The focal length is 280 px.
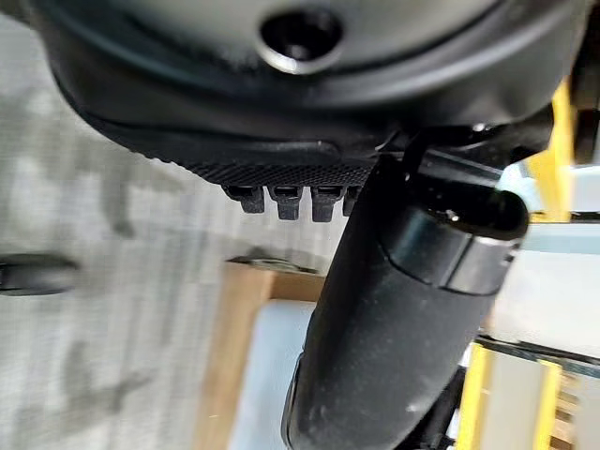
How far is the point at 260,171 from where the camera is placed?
0.097m

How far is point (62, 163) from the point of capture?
1.584 ft

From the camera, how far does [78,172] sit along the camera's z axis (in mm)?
500

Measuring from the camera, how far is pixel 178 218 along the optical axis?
62.5 cm

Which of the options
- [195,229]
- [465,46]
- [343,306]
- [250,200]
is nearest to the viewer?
[465,46]

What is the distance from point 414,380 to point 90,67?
8.7cm

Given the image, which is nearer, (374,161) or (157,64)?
(157,64)

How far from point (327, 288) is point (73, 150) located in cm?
61.7

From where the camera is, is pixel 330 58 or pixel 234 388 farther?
pixel 234 388

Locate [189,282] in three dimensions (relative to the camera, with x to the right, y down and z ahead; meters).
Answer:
(-0.286, 0.106, 0.654)

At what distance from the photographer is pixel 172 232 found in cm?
61.9

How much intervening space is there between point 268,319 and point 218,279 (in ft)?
0.649

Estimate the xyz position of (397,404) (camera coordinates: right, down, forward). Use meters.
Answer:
(0.020, 0.040, 0.068)

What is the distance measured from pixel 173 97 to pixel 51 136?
1.989 ft

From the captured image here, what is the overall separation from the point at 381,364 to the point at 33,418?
72.0cm

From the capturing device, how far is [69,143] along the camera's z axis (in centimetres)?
48.7

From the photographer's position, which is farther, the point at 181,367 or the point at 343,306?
the point at 181,367

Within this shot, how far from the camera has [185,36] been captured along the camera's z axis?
0.043 metres

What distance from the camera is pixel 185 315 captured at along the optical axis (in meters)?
0.653

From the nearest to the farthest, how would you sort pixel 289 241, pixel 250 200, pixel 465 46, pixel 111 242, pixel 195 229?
pixel 465 46 → pixel 250 200 → pixel 111 242 → pixel 195 229 → pixel 289 241

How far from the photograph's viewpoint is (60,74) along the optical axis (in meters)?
0.049

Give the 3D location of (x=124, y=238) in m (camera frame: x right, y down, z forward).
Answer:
(-0.373, 0.004, 0.559)

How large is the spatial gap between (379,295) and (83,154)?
0.632 metres
